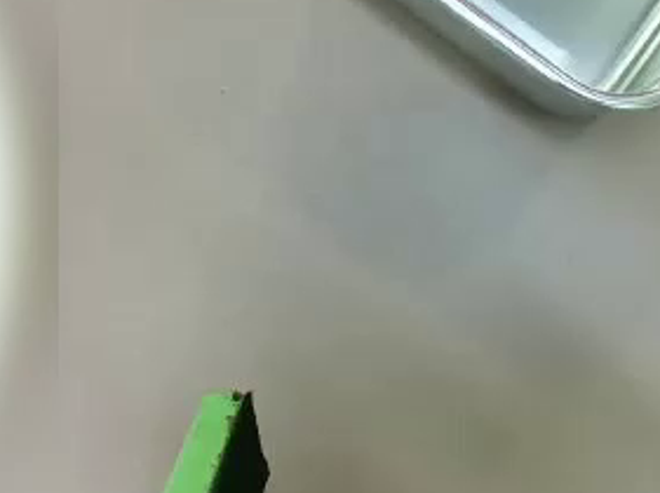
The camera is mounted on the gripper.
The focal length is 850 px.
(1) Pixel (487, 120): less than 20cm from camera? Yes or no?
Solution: No
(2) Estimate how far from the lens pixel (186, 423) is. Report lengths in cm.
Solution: Around 24.9cm
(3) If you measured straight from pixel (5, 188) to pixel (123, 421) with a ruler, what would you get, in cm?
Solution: Around 7.7cm
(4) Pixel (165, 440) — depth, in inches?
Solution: Around 9.8in
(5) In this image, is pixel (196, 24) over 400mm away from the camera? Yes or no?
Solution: No
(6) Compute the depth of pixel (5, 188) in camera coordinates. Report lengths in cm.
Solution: Around 23.7cm
